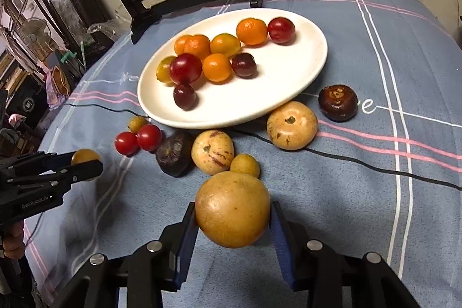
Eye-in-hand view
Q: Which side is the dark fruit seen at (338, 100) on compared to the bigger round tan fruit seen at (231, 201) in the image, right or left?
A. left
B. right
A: B
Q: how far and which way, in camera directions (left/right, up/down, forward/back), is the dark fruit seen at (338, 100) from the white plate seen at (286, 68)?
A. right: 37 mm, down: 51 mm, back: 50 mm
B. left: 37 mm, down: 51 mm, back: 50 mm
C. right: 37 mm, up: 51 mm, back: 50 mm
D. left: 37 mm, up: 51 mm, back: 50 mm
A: A
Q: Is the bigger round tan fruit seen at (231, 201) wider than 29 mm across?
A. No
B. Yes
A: B
